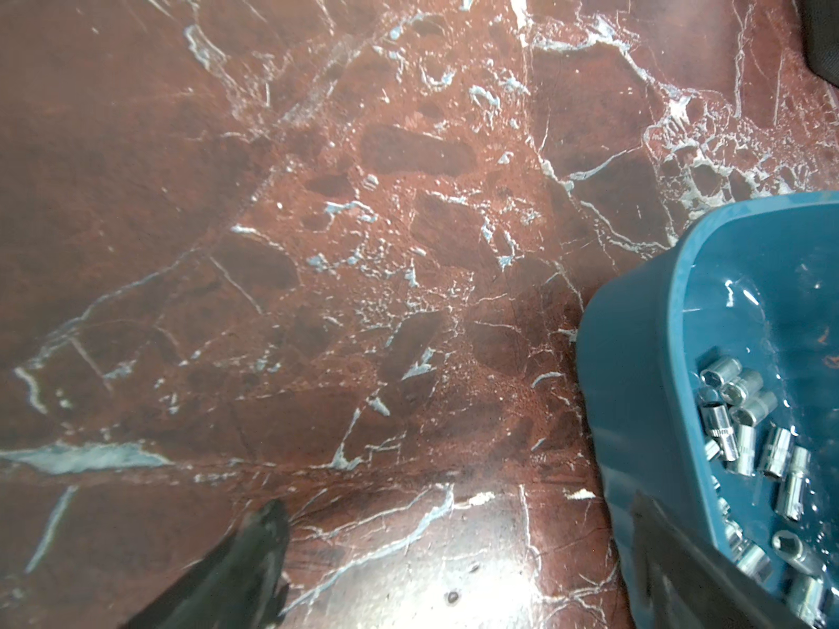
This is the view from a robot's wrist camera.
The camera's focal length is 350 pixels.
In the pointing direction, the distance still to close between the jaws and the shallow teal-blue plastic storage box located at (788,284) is 0.12 m.
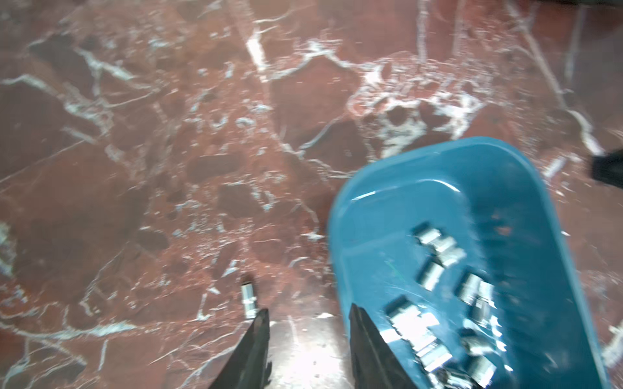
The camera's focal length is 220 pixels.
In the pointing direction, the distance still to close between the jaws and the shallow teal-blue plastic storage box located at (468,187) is 0.13 m.
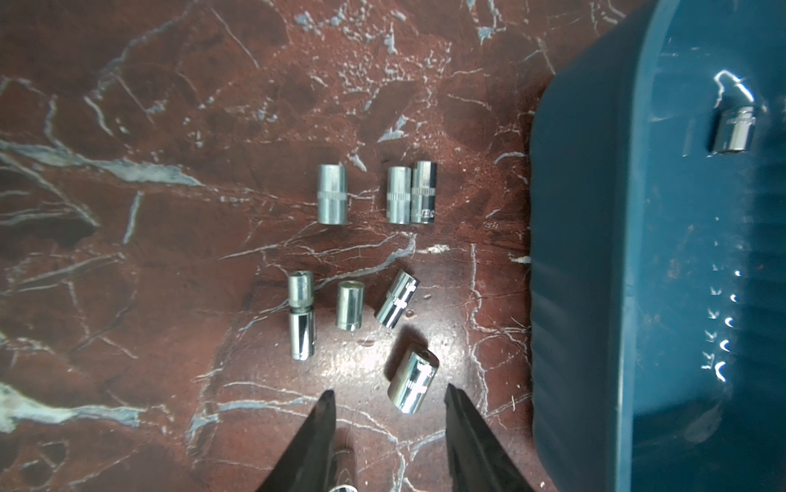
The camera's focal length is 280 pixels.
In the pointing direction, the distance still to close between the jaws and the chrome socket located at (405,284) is 0.04 m.
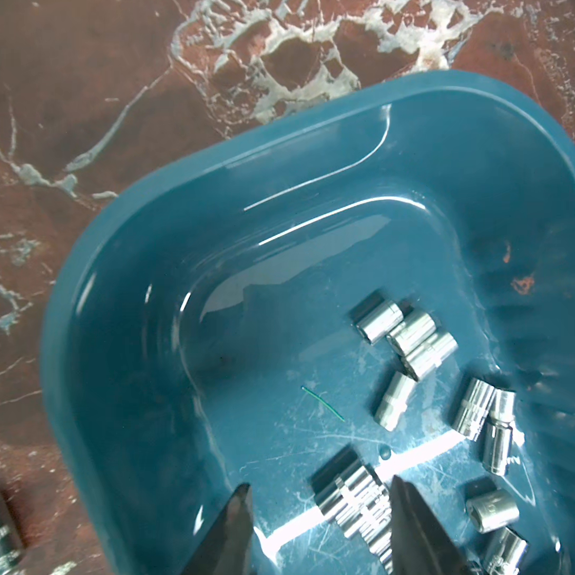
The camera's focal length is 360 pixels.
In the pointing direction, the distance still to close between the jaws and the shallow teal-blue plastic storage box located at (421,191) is 0.11 m.
